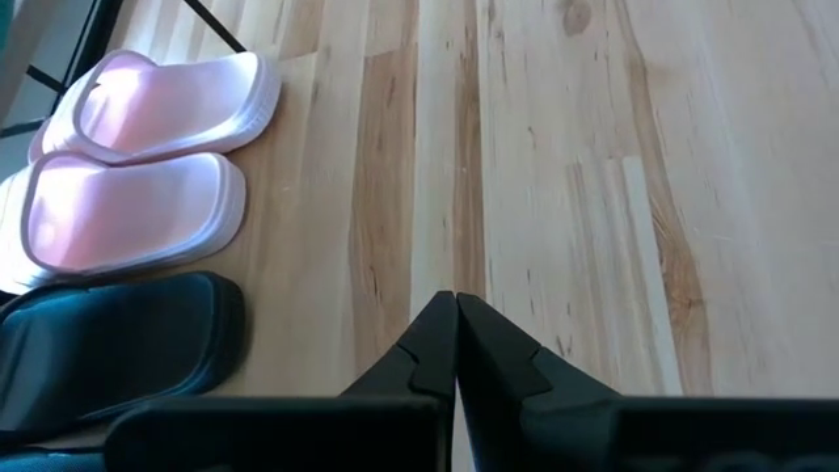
Q1. The pink slide at 144,112, relative to the gripper: left side or right side?
A1. left

Q2. Please report the distance between the lens and the pink slide at 144,112.
A2. about 0.352 metres

Q3. wrist cam says up or down from the gripper's centerline for the pink slide at 144,112?
A3. up

